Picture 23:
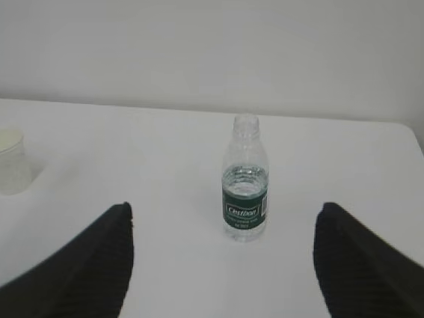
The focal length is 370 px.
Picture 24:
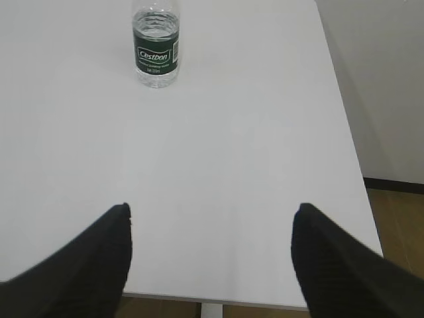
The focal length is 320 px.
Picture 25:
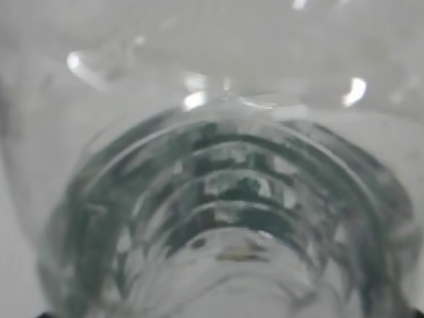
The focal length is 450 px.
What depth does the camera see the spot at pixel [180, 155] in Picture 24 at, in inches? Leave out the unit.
16.0
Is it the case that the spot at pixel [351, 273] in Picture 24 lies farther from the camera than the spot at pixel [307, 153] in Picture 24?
No
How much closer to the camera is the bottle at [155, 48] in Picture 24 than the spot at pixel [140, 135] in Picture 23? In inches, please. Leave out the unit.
11.8
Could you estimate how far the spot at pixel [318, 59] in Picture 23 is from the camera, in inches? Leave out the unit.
26.2
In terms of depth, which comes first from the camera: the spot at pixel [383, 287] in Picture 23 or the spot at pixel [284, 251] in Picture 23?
spot at pixel [383, 287] in Picture 23
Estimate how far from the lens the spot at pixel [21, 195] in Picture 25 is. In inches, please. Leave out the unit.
14.5
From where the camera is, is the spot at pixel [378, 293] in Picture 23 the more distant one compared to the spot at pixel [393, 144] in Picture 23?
No
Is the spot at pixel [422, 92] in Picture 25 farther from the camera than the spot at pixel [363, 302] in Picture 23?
Yes
